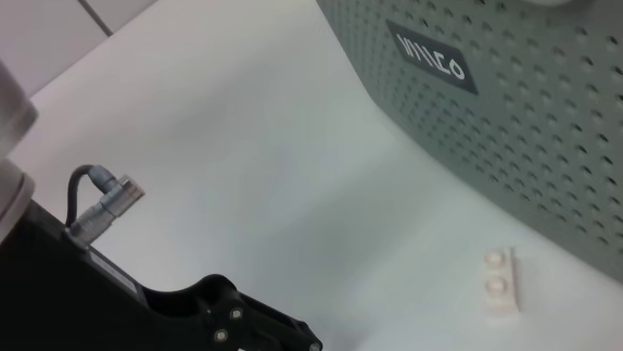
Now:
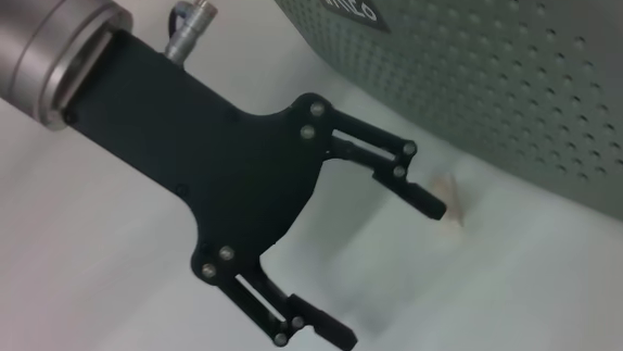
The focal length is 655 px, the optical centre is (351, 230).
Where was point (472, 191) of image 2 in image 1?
[534, 273]
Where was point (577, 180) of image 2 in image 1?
out of view
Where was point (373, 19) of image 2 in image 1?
[461, 77]
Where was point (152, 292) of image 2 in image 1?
hidden
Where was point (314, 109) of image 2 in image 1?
moved
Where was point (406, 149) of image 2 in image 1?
moved
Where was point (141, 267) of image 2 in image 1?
hidden
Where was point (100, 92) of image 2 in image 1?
moved
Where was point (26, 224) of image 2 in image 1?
hidden
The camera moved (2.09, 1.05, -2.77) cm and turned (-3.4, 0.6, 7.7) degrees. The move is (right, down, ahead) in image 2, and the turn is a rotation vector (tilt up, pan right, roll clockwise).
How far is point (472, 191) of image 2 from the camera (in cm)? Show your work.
Match in image 1: (534, 273)
Lens distortion: small
Without the rotation = (534, 273) rotated by (3.4, -0.6, -7.7) degrees = (528, 210)
Parallax in x = 528 - 472 = 56 px
Pixels from centre = 528 - 351 = 177 px
Depth = (focal length · move right - pixels from centre · move ahead) / parallax = (655 · 2.09 - 177 · (-2.77)) / 56 = (1368.95 - (-490.29)) / 56 = 1859.24 / 56 = 33.2 cm
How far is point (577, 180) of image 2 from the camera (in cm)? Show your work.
Match in image 1: out of view, so can't triangulate
Estimated depth ≈ 27.1 cm
